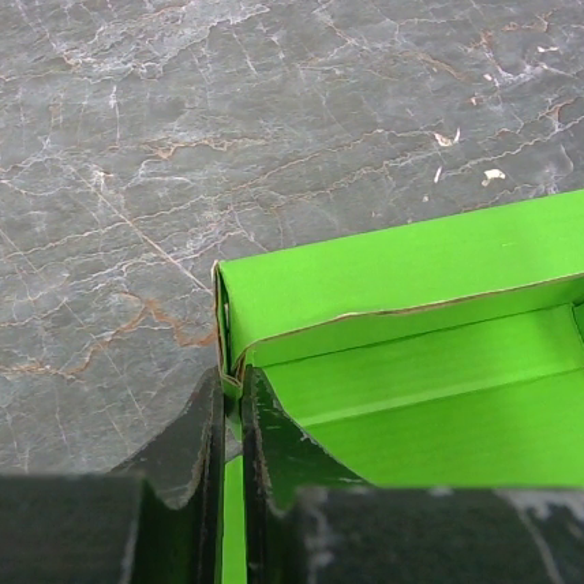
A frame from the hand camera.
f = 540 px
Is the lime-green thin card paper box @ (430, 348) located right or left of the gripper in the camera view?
right

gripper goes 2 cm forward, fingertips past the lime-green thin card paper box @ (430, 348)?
no

